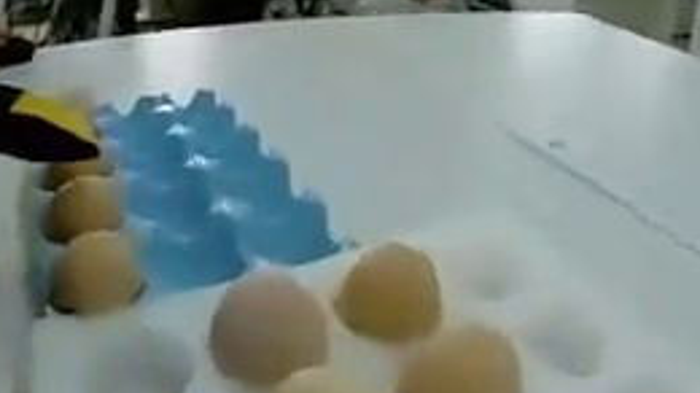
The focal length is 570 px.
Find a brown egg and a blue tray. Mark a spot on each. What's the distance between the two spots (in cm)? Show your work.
Brown egg: pixel (391, 292), depth ≈ 21.0 cm
Blue tray: pixel (216, 211), depth ≈ 27.4 cm
Gap in the image plane ≈ 8.5 cm
Depth gap = 27.4 - 21.0 = 6.4 cm
Total distance = sqrt(gap in the image plane^2 + depth gap^2) = sqrt(8.5^2 + 6.4^2) = 10.6 cm
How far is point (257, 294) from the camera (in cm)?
20.1
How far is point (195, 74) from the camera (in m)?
0.58
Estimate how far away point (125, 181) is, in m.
0.29
